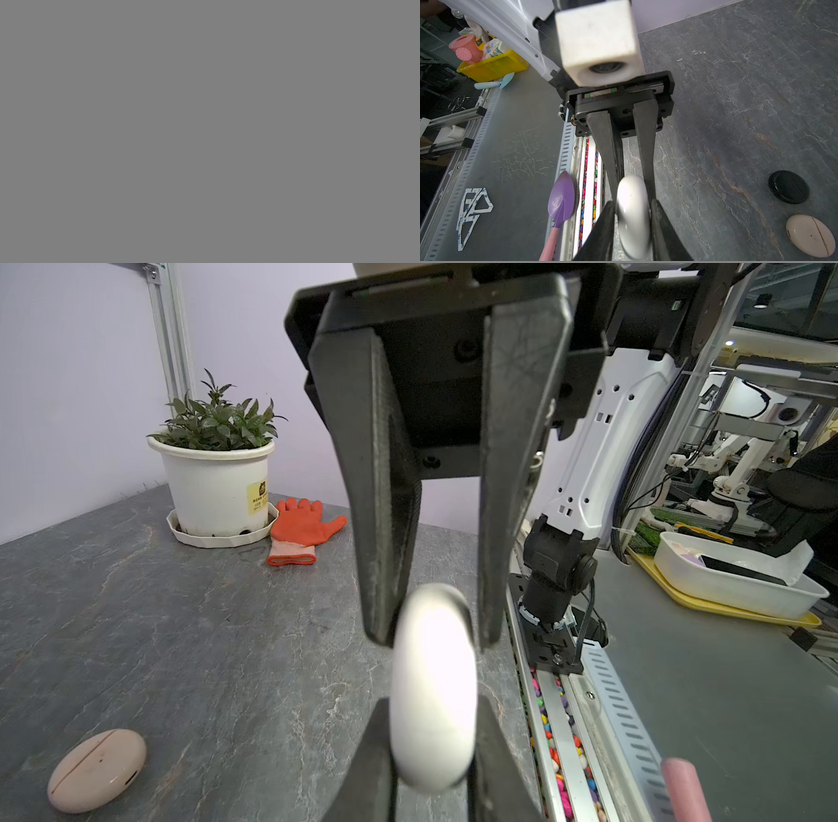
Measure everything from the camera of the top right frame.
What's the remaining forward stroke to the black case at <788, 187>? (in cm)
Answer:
10.8 cm.
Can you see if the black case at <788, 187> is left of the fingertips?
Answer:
Nope.
